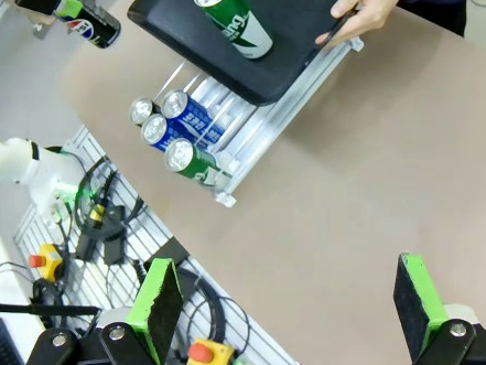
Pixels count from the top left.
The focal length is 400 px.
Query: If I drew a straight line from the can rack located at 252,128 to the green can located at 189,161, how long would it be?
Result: 6.7 inches
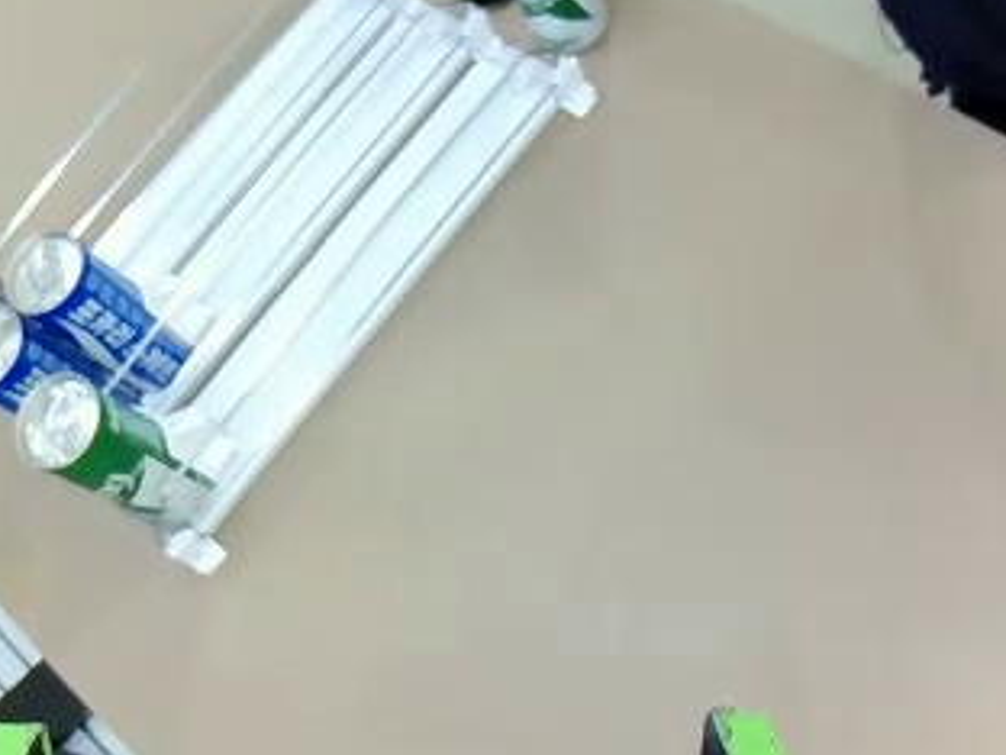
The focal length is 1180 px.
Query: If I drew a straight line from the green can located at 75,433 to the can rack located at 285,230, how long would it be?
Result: 8.9 inches
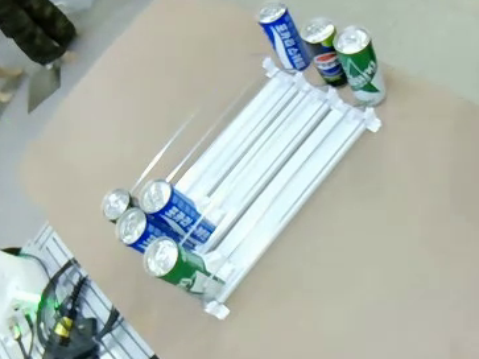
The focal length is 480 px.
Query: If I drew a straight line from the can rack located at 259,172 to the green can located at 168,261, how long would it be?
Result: 9.2 inches
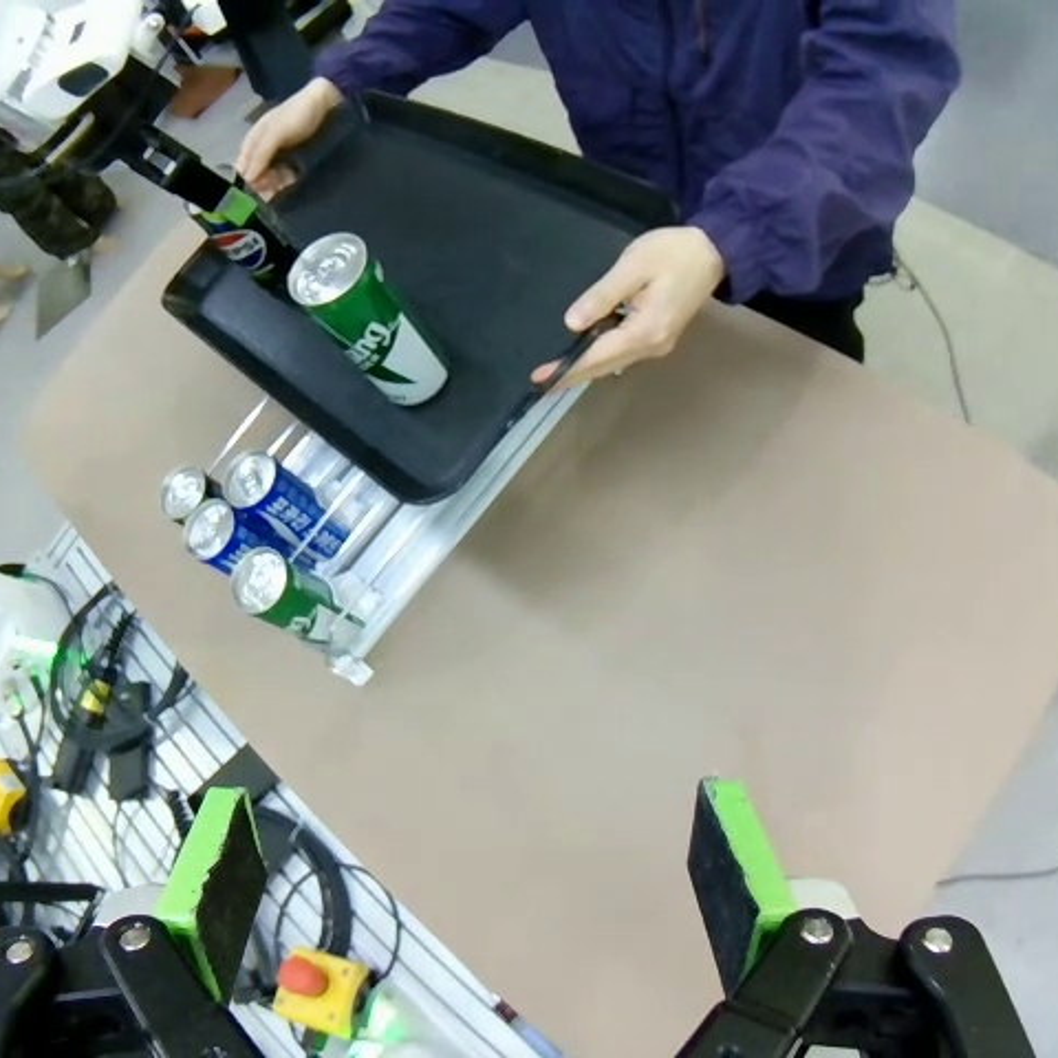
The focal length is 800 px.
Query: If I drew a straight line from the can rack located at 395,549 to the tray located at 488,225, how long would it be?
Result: 11.5 inches
